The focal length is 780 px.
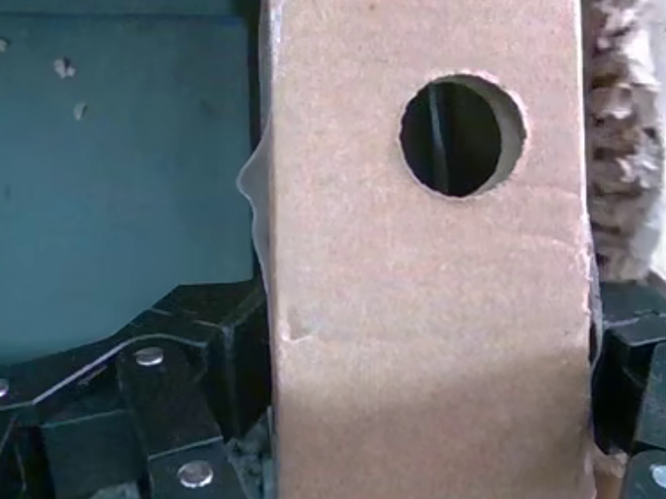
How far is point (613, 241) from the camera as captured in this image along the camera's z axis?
0.153m

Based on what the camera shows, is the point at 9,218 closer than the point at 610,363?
No

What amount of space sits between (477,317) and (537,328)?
0.010 m

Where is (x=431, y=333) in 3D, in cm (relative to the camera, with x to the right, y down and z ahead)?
(1.6, 1.4, 12.5)

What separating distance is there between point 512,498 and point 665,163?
2.99 inches

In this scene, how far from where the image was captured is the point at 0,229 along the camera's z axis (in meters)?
0.382

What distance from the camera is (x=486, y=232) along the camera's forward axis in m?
0.124

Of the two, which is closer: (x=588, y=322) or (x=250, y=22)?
(x=588, y=322)

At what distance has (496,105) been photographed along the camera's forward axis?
0.123 meters

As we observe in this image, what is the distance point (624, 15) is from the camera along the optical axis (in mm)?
153

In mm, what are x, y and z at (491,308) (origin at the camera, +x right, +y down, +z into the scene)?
(26, 10, 125)

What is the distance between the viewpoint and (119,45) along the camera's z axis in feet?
1.239

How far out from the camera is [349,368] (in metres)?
0.125

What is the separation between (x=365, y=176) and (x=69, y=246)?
0.973ft

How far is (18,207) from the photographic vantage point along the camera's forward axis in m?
0.382

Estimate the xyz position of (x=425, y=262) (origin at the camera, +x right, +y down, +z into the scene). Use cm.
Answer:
(1.5, 0.2, 12.4)

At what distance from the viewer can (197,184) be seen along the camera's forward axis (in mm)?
391

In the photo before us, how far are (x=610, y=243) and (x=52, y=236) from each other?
30.1cm

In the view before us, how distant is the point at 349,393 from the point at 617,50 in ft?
0.286

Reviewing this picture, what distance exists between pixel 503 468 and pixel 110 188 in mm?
301
